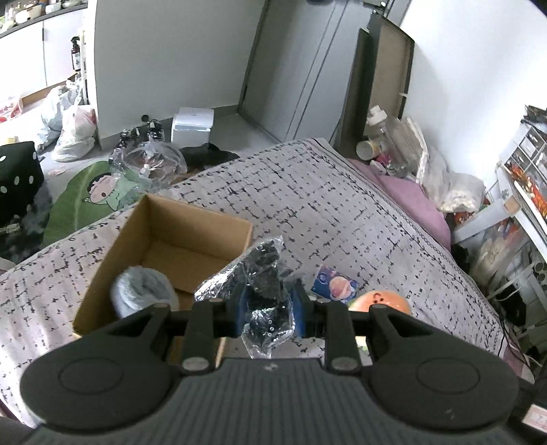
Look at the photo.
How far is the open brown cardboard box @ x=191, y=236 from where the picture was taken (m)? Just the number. 0.347
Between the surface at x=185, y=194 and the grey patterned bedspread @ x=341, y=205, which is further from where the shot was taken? grey patterned bedspread @ x=341, y=205
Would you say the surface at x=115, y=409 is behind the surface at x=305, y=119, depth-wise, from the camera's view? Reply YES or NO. NO.
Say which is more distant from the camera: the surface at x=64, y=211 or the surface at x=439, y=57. surface at x=64, y=211
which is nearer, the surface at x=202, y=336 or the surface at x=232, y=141 surface at x=202, y=336
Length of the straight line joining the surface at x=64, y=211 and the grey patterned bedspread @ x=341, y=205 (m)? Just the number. 1.057
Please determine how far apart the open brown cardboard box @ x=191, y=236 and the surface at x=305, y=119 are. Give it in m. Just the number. 1.128
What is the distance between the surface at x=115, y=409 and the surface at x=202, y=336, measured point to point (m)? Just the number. 0.038
